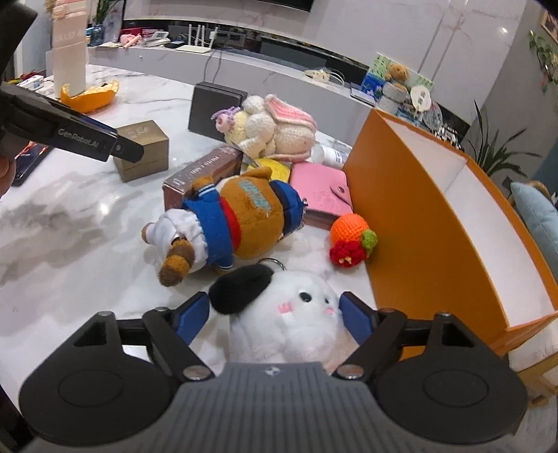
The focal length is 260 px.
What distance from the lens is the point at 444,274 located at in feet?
0.461

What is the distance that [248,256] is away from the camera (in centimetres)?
20.0

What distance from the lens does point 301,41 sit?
122.3 cm

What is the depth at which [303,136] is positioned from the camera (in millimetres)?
296

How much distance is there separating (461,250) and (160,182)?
0.264 m

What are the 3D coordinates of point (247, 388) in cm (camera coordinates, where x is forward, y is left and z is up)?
(5.0, 0.6, -3.4)

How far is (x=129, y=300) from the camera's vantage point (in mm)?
156

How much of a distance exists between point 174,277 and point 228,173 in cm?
12.7

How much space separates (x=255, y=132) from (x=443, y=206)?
21.0 centimetres

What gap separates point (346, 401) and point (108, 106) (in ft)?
1.613

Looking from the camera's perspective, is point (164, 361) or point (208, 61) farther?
point (208, 61)

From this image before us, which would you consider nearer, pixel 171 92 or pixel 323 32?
pixel 171 92

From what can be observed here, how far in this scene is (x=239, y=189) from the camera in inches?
7.44

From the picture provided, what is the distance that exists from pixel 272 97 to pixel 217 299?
0.802 ft

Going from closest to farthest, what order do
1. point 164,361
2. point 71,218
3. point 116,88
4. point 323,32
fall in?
point 164,361, point 71,218, point 116,88, point 323,32

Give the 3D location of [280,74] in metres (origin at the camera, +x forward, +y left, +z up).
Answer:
(1.177, -0.024, 0.823)

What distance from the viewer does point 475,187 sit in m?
0.307

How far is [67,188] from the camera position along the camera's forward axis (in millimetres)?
202

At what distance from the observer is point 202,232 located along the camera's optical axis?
161 mm

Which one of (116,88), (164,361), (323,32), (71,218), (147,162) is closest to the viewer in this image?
(164,361)

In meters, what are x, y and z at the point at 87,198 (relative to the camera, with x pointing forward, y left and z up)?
(0.203, 0.181, 0.034)

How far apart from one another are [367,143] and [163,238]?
9.18 inches

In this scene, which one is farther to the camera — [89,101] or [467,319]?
[89,101]
